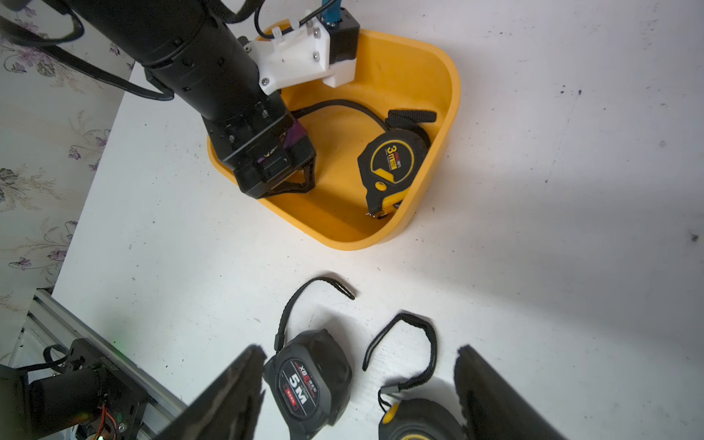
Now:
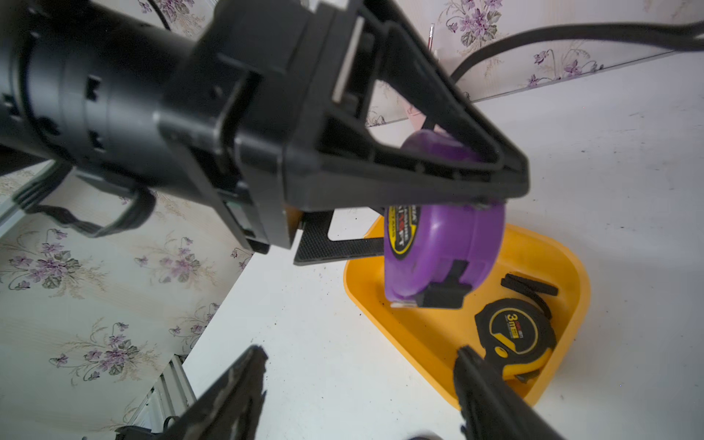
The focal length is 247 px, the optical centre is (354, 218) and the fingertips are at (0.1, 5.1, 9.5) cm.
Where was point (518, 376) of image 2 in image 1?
[395, 205]
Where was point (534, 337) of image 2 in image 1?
[411, 163]
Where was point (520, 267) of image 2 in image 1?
[403, 100]
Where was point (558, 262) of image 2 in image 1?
[436, 78]
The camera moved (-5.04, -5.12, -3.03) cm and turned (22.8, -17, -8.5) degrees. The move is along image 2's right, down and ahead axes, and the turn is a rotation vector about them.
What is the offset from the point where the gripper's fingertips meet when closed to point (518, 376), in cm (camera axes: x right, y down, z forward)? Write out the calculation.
Same point in image 1: (395, 205)
Lens distortion: small, but non-square pixels can throw off triangulation
Depth ≈ 21.4 cm
Right of the camera ≈ 14.2 cm
Down from the camera ≈ 12.8 cm
Offset = (right, down, depth) − fingertips = (14.2, 12.8, 21.4) − (0.1, 5.1, 9.5) = (14.1, 7.7, 11.9) cm
Between the fingers? no
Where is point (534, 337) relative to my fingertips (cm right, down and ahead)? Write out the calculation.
Same point in image 1: (411, 163)
Lens distortion: small, but non-square pixels can throw off triangulation
Depth ≈ 21.6 cm
Right of the camera ≈ 15.8 cm
Down from the camera ≈ 9.7 cm
Offset = (right, down, depth) − fingertips = (15.8, 9.7, 21.6) − (0.1, 5.1, 9.5) = (15.7, 4.6, 12.1) cm
Between the fingers? no
